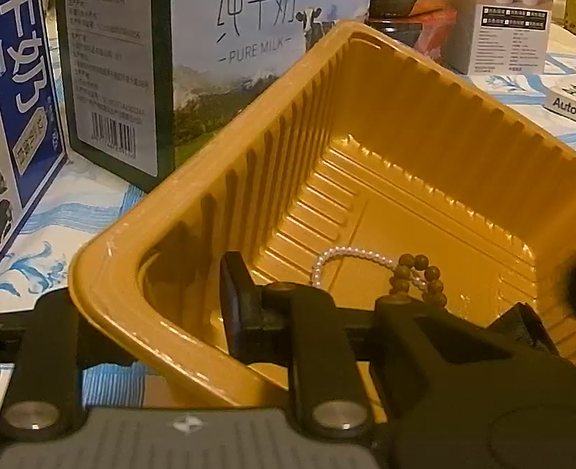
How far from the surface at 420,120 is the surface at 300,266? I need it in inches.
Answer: 5.6 in.
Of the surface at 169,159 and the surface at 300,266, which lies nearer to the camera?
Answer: The surface at 300,266.
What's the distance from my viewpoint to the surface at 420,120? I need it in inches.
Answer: 12.6 in.
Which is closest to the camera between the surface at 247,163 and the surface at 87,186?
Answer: The surface at 247,163.
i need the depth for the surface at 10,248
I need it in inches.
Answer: 11.4 in.
